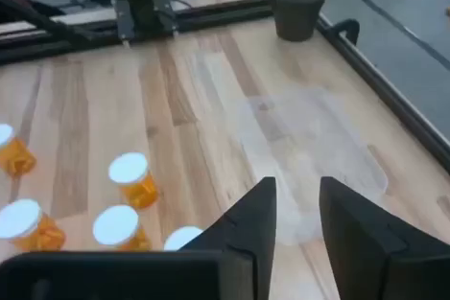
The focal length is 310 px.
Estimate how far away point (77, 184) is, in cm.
43.3
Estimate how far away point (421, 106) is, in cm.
181.0
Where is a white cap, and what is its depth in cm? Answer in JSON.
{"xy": [117, 222], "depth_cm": 32.5}
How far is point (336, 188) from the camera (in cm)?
9.4
